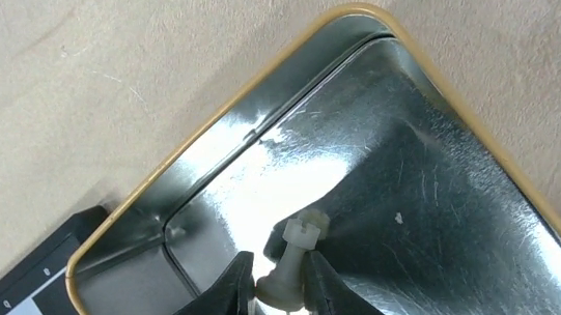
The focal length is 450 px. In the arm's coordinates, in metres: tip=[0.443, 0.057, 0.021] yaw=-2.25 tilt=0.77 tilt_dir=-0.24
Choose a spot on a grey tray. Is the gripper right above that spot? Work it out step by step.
Grey tray: pixel (347, 137)
Where the gripper would land: (279, 260)
Gap right in the image ~ 0.020 m
Gap up in the image ~ 0.041 m
Image right, in the arm's axes = (cos(yaw), sin(yaw)) = (cos(-2.25), sin(-2.25)) = (-0.628, -0.778)
Image up, in the arm's axes = (-sin(yaw), cos(yaw)) = (0.778, -0.628)
Move = gap right * image right + gap up * image up = 0.020 * (-0.628, -0.778) + 0.041 * (0.778, -0.628) = (0.019, -0.041) m
New position = tip + move = (0.443, 0.057) + (0.019, -0.041) = (0.462, 0.016) m
Length of the move = sqrt(0.019**2 + (-0.041)**2) = 0.045 m
Lined up (within 0.02 m)? 0.045 >= 0.02, so no
